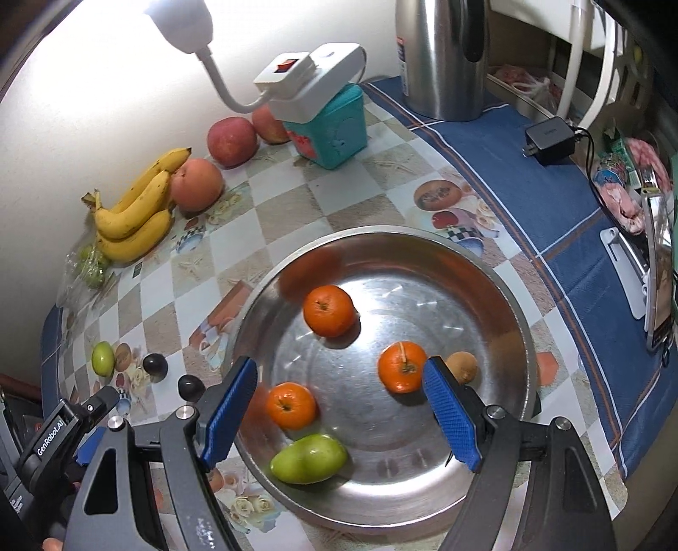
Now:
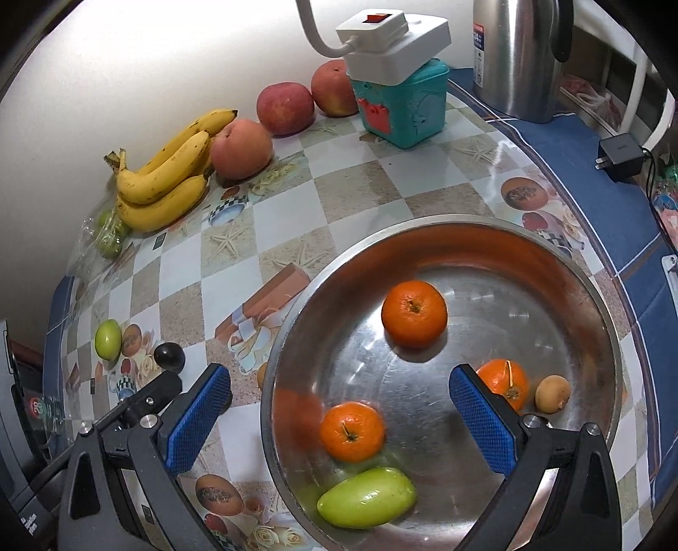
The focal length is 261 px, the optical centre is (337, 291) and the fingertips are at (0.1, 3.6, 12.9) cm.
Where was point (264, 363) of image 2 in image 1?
[223, 359]
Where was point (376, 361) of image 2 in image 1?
[308, 351]
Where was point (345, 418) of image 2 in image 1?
[280, 394]
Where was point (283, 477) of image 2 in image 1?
[243, 445]
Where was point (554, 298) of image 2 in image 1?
[461, 287]
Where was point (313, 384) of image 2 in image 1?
[261, 372]
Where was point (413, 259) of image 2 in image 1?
[329, 267]
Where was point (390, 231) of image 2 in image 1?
[307, 248]
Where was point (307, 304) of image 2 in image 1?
[248, 311]
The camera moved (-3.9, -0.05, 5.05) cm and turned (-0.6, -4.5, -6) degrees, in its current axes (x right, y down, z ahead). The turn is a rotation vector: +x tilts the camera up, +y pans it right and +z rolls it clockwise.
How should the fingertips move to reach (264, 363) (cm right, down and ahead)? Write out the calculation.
Same point in image 1: (223, 359)
Lens distortion: too large to triangulate
Estimated depth ≈ 16.3 cm
Right of the camera ≈ -4.9 cm
Down from the camera ≈ 4.7 cm
From the fingertips = (right, down, depth) - fingertips = (-4.9, 4.7, 16.3) - (0.1, 3.6, 12.9) = (-5.0, 1.1, 3.4) cm
Between the fingers? no
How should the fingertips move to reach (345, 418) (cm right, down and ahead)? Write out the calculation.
Same point in image 1: (280, 394)
Lens distortion: too large to triangulate
Estimated depth ≈ 13.2 cm
Right of the camera ≈ 0.4 cm
Down from the camera ≈ 7.0 cm
From the fingertips = (right, down, depth) - fingertips = (0.4, 7.0, 13.2) - (0.1, 3.6, 12.9) = (0.3, 3.4, 0.3) cm
Between the fingers? no
